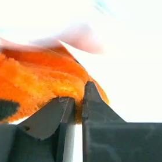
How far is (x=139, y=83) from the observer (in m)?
0.307

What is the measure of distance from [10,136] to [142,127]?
0.92 inches

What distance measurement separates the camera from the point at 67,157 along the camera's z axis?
10.1 centimetres

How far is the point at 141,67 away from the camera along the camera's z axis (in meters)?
0.309

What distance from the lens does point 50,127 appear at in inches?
3.07

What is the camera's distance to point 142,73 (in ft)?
1.014

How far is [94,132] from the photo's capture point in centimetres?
4.0

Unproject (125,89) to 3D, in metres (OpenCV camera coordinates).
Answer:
(0.059, 0.010, 0.301)

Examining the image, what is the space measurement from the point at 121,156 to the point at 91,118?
0.055 metres

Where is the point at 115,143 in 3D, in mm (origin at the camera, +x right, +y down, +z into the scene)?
(5, 9, 34)

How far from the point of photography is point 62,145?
0.088m

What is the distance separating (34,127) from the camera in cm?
7.7

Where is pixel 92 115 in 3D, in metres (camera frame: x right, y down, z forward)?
(0.004, 0.013, 0.091)

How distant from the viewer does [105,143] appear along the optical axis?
0.035m

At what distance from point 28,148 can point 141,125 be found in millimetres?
26
